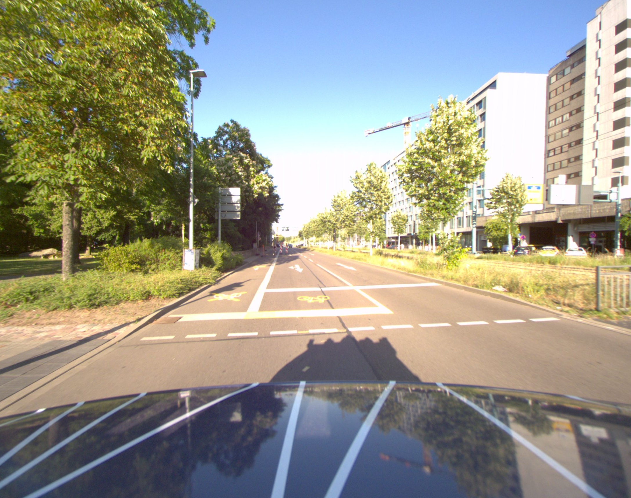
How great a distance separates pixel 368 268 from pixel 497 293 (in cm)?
873

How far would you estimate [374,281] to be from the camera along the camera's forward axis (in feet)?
36.4

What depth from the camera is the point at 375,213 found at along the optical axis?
20500 mm

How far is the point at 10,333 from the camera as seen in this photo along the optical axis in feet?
15.5

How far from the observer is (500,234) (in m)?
40.8

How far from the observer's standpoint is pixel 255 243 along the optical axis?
4293 centimetres

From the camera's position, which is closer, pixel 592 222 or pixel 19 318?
pixel 19 318

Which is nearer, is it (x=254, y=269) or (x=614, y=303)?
(x=614, y=303)

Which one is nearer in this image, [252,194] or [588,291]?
[588,291]

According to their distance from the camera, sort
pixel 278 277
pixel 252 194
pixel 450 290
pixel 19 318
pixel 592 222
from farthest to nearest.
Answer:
pixel 592 222
pixel 252 194
pixel 278 277
pixel 450 290
pixel 19 318

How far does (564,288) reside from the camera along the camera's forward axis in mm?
6892

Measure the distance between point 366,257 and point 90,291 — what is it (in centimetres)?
1710

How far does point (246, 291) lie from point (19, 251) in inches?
1902

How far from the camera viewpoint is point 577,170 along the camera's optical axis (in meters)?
48.0

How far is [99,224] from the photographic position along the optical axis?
2500cm

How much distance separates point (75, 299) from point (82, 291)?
0.81 meters

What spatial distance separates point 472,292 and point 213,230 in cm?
2050

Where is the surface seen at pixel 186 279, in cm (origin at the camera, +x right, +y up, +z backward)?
(-461, -108, -916)

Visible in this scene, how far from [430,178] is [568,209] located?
3697 cm

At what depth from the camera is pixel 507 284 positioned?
25.4ft

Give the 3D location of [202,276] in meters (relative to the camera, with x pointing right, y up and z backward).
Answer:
(-4.51, -1.11, -10.32)

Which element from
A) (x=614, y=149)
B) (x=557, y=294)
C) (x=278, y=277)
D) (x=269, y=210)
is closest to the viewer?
(x=557, y=294)

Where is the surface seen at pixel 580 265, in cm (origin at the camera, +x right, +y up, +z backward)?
(1526, -97, -1611)
